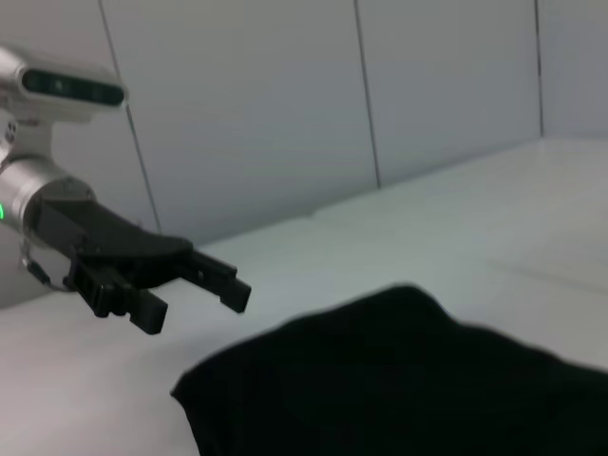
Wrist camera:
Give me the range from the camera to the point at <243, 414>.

Somewhere near 42.5 cm.

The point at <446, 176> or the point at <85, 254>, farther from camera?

Probably the point at <446, 176>.

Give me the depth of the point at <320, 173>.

104.1 cm or so.

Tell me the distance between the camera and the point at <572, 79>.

I'd estimate 118.4 cm.

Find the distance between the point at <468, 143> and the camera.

Roughly 118.9 cm from the viewpoint.

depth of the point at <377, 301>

Around 56.2 cm.

